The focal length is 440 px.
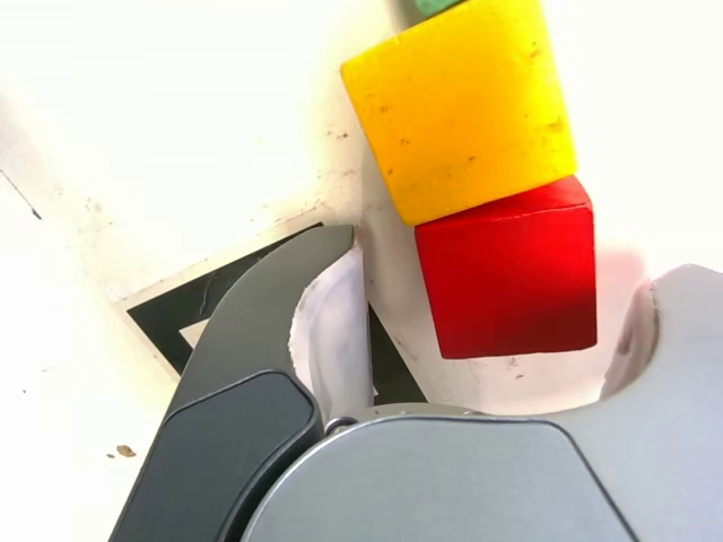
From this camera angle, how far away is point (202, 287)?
180mm

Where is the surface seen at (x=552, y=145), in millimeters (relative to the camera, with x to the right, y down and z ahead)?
(40, -26, 90)

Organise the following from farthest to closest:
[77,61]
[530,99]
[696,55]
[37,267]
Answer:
[37,267] → [77,61] → [696,55] → [530,99]

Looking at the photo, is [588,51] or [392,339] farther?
[392,339]

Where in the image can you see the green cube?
[435,6]

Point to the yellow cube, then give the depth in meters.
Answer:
(463, 102), 0.090 meters

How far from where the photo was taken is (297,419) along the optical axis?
66 mm

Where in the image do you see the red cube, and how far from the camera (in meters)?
(510, 272), 0.106 meters

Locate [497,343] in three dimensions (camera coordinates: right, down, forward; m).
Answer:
(0.037, 0.019, 0.116)

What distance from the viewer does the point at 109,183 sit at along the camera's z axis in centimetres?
16.5

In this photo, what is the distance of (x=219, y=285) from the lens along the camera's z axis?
17.8cm

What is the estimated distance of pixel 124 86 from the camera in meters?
0.14

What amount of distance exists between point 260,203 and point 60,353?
0.15 meters

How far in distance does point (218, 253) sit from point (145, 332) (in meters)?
0.06

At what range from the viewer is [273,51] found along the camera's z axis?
130mm

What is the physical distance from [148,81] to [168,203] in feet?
0.14

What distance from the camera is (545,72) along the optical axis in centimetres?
8.4

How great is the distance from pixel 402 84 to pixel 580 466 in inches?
2.94

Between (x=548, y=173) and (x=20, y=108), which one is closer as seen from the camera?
(x=548, y=173)

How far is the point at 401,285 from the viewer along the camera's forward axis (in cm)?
16.0
